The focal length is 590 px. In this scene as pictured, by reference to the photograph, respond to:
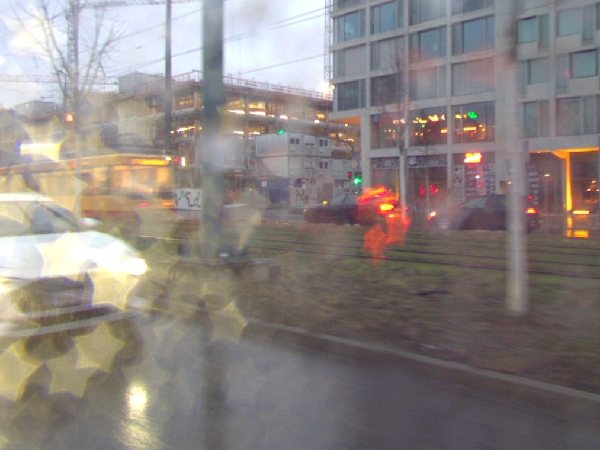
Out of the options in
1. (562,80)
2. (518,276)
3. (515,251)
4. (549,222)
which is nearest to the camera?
(518,276)

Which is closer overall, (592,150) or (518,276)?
(518,276)

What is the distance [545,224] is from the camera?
19827 mm

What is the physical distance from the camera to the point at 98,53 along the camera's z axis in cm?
1302

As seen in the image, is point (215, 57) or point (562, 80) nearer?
point (215, 57)

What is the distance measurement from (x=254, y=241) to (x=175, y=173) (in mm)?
11649

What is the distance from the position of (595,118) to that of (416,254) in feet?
93.9

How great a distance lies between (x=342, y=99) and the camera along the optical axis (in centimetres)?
5350

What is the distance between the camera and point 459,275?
29.0 ft

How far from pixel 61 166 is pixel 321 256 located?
2263cm

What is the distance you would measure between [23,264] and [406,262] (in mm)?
6221

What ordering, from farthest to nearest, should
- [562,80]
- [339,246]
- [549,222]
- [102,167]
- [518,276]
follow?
[562,80], [102,167], [549,222], [339,246], [518,276]

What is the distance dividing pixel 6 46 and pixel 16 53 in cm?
22

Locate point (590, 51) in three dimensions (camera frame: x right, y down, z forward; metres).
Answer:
(18.23, -10.54, 34.72)

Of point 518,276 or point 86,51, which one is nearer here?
point 518,276

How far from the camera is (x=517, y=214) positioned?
56.8 ft

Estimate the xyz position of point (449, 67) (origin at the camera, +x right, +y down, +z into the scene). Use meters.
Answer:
(11.72, -11.96, 44.53)

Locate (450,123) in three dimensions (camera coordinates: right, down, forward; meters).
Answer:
(11.77, -7.70, 44.76)

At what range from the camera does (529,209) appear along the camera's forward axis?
65.2 ft

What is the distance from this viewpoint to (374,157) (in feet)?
166

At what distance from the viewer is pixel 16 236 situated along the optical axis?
6.84 meters

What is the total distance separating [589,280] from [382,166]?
42.6m

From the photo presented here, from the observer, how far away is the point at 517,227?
1988 centimetres
